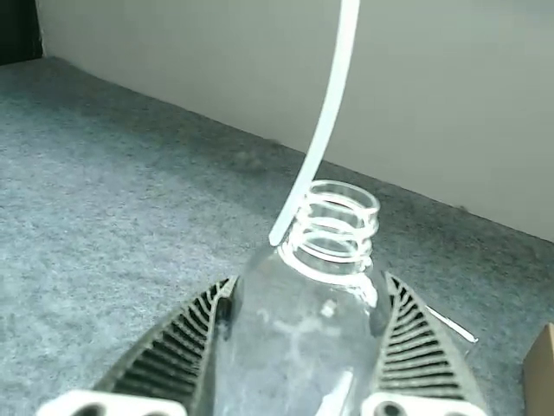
Checking the spot at pixel x=274, y=67 against the spot at pixel x=177, y=77, the farther from the camera turns out to be the spot at pixel x=177, y=77.
The spot at pixel x=273, y=172 and the spot at pixel x=490, y=380 are 0.293 metres apart.
Behind the spot at pixel x=273, y=172, at a greater camera distance, sits the spot at pixel x=149, y=35, by 0.104 metres.
Of the spot at pixel x=467, y=278 and the spot at pixel x=490, y=380, the one nearer the lens is the spot at pixel x=490, y=380.
Relative to the camera, the spot at pixel x=5, y=98 sits at a depth of 0.532 metres.
As the crow flies, the spot at pixel x=177, y=77 to the spot at pixel x=5, y=98 is 0.232 metres.
